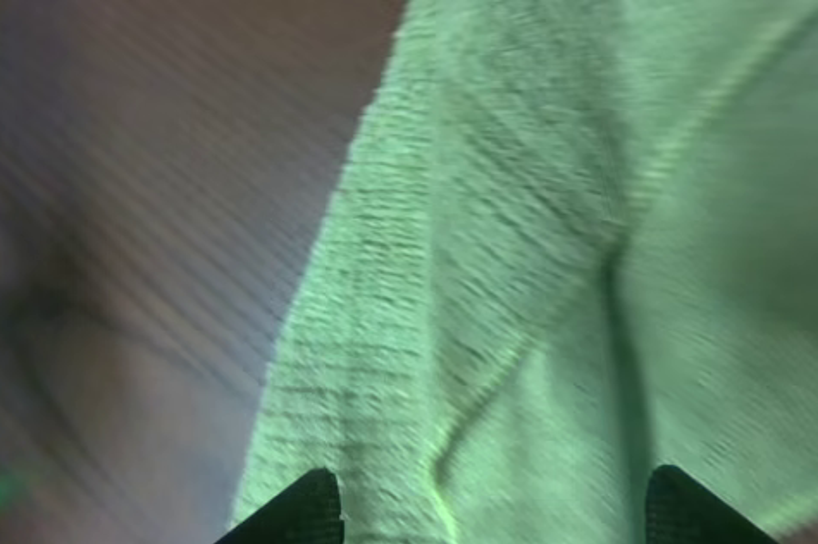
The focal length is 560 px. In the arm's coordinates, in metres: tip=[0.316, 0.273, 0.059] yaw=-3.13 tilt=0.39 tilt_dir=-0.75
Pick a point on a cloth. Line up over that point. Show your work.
Cloth: pixel (669, 260)
Going straight down, the gripper lands at: (553, 394)
Offset right in the image ≈ 0.029 m
Offset up in the image ≈ 0.039 m
Image right, in the arm's axes = (cos(yaw), sin(yaw)) = (cos(-3.13), sin(-3.13)) = (-1.000, -0.012)
Image up, in the arm's axes = (-sin(yaw), cos(yaw)) = (0.012, -1.000)
Move = offset right × image right + offset up × image up = 0.029 × (-1.000, -0.012) + 0.039 × (0.012, -1.000) = (-0.029, -0.039) m
Target = tip + move = (0.316, 0.273) + (-0.029, -0.039) = (0.287, 0.234) m
Distance to move = √((-0.029)² + (-0.039)²) = 0.049 m
Already lined up (within 0.02 m)? 0.049 ≥ 0.02, so no
